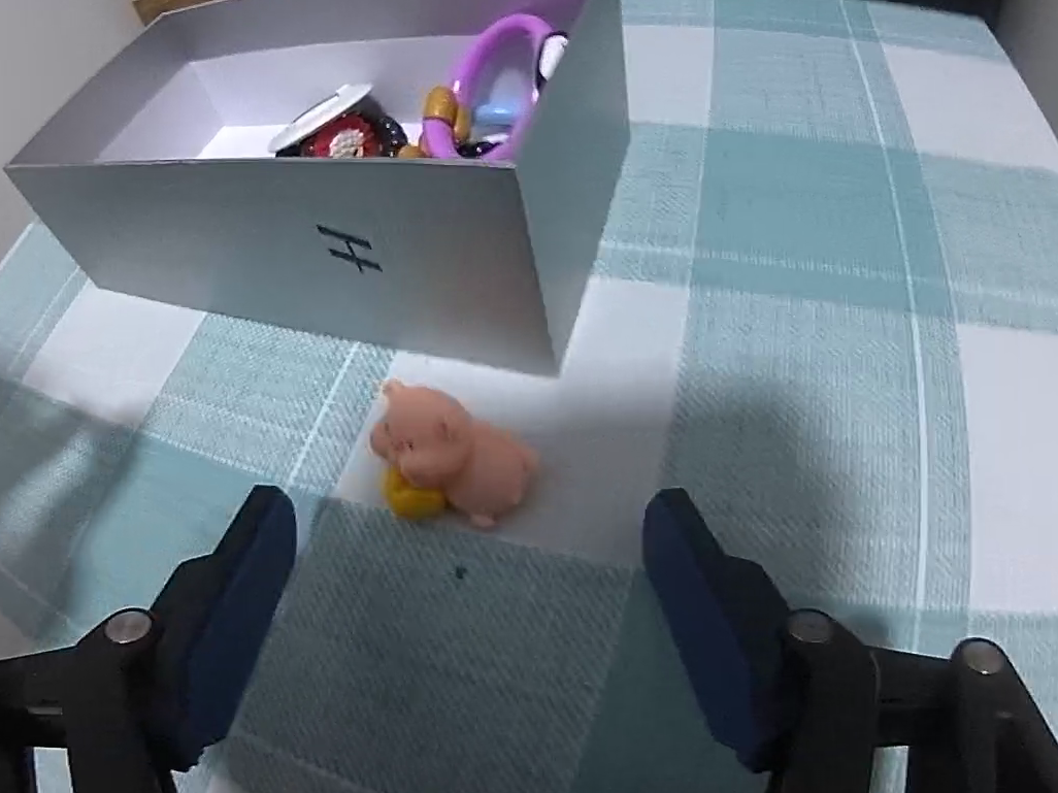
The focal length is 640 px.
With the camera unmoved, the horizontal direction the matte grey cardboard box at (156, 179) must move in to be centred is right.
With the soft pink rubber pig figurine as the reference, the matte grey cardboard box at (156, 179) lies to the left in the picture.
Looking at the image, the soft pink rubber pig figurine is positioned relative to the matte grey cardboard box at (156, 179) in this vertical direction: down.
